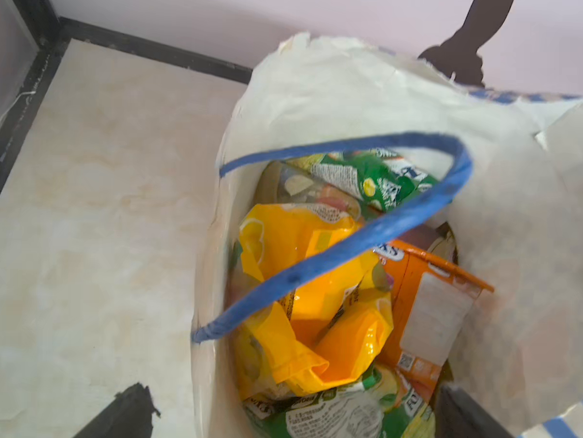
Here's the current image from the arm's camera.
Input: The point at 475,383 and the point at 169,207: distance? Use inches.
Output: ~14.1 inches
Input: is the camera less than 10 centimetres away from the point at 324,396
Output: no
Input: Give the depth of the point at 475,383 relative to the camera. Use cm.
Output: ~26.3 centimetres
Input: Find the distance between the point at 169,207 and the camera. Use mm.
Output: ~400 millimetres
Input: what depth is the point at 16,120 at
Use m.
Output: ~0.401 metres
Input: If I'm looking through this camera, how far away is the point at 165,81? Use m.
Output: ~0.457 metres
